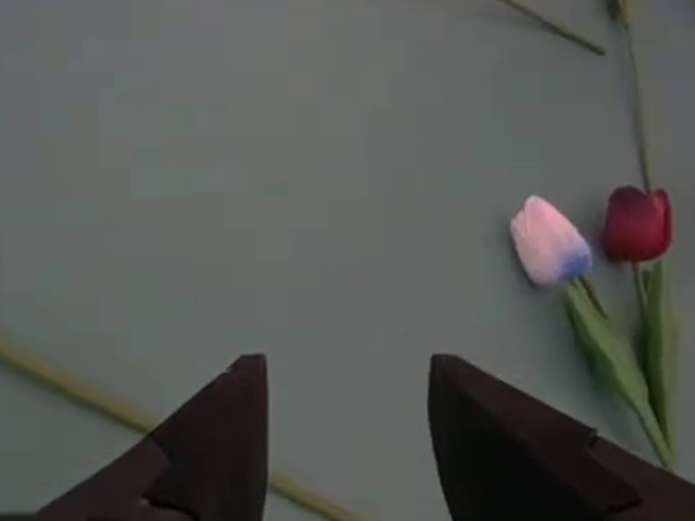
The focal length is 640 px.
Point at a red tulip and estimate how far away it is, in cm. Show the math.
Pixel: (638, 210)
Edges: (636, 189), (636, 260)
Span in the image = 260 - 189 = 71 px
True span ~ 4.3 cm
Depth = focal length * true span / span in the image = 640 * 4.3 / 71 = 38.8 cm
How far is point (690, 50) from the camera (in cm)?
57.6
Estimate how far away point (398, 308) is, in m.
0.31
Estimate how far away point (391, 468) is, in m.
0.27
